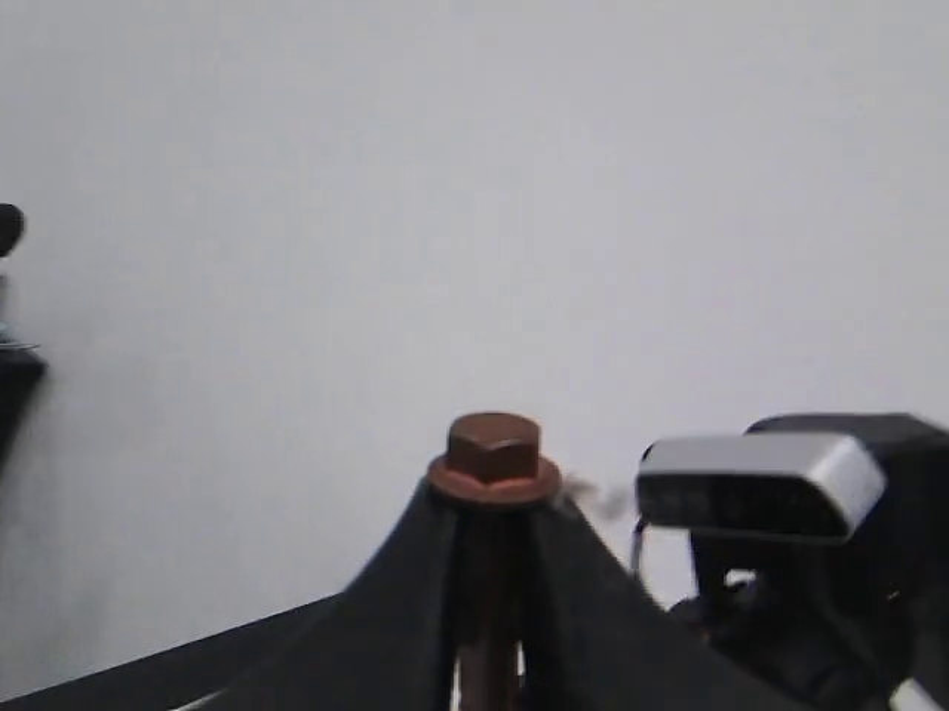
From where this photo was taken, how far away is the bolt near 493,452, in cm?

about 10.7 cm

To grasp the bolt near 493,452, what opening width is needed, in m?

about 0.014 m

